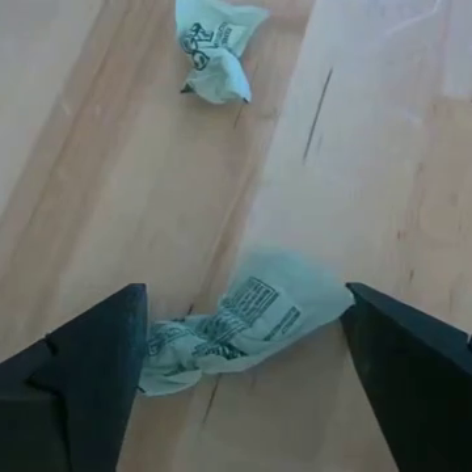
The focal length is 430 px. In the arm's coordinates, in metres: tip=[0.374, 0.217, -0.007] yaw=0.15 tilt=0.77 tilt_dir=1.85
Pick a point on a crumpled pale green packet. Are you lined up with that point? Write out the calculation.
Crumpled pale green packet: at (237, 332)
Where the gripper would land if lowered straight down: (256, 306)
Offset right in the picture ≈ -0.004 m
Offset up in the picture ≈ -0.007 m
Picture right, in the arm's axes = (cos(yaw), sin(yaw)) = (cos(0.15), sin(0.15)) = (0.989, 0.149)
Picture up, in the arm's axes = (-sin(yaw), cos(yaw)) = (-0.149, 0.989)
Move = offset right × picture right + offset up × picture up = -0.004 × (0.989, 0.149) + (-0.007) × (-0.149, 0.989) = (-0.003, -0.008) m
Target = tip + move = (0.374, 0.217) + (-0.003, -0.008) = (0.371, 0.209) m
Length of the move = √((-0.003)² + (-0.008)²) = 0.009 m
Lined up (within 0.02 m)? 0.009 < 0.02, so yes
